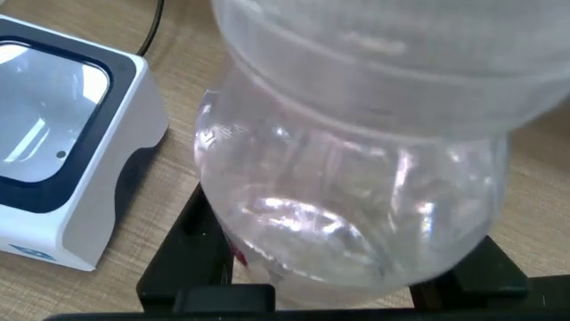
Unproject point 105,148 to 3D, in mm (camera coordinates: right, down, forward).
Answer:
(-82, -5, 132)

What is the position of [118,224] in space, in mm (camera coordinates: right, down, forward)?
(-98, 39, 170)

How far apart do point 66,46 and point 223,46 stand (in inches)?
5.14

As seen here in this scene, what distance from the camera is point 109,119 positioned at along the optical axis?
13.5 cm

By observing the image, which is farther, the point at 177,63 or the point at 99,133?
the point at 177,63

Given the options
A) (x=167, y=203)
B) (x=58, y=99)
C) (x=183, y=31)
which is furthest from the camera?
(x=183, y=31)

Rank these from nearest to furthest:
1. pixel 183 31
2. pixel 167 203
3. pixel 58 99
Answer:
pixel 58 99, pixel 167 203, pixel 183 31

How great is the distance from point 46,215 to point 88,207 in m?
0.02

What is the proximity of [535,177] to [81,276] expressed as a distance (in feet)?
1.16

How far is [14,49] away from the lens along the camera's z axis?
0.14 m

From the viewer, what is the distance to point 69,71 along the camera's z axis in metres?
0.14

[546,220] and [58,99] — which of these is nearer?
[58,99]

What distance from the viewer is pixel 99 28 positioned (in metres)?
0.24

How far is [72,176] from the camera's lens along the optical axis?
4.83 inches

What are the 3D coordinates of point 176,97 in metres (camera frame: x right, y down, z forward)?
(-0.081, -0.046, 0.219)

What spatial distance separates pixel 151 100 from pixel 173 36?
111mm

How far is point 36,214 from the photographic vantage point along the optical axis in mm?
114

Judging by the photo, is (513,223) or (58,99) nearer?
(58,99)

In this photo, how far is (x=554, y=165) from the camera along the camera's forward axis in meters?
0.27

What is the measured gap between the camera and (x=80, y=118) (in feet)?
0.43

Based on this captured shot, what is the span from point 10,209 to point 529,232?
328mm

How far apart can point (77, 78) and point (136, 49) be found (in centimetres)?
11.1

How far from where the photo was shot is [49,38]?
5.55 inches
